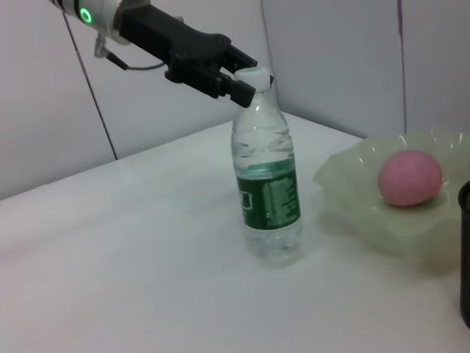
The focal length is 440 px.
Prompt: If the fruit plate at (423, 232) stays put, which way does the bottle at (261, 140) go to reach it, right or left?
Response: Right.

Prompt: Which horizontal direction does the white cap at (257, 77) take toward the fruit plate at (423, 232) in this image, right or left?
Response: Right.

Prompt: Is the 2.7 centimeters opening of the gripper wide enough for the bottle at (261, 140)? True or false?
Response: False.

